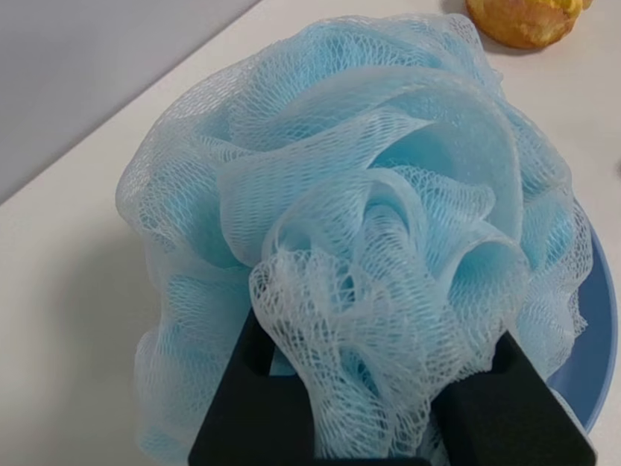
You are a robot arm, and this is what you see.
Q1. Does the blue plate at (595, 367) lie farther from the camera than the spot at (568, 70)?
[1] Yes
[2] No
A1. 2

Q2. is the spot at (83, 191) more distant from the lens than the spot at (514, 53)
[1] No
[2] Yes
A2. 1

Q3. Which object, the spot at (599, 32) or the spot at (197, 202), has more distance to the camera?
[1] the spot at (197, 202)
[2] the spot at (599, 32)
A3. 2

